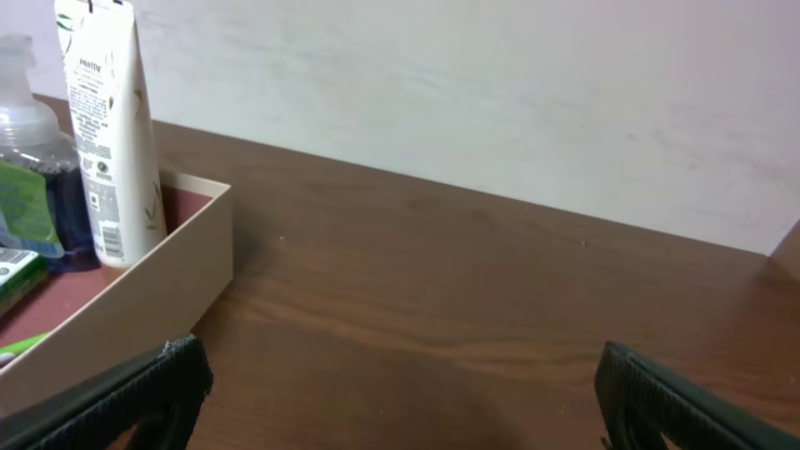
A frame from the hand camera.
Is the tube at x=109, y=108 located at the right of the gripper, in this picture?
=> nope
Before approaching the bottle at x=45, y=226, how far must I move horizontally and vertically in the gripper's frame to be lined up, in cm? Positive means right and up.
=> [-26.1, -5.5]
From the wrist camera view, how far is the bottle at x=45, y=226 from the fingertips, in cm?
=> 33.1
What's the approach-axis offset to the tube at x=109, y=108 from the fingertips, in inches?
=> 7.1
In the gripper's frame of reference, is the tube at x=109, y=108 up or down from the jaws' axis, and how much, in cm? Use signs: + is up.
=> 3.3
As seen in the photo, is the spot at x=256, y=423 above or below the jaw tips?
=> below
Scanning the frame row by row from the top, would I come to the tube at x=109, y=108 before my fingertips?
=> yep
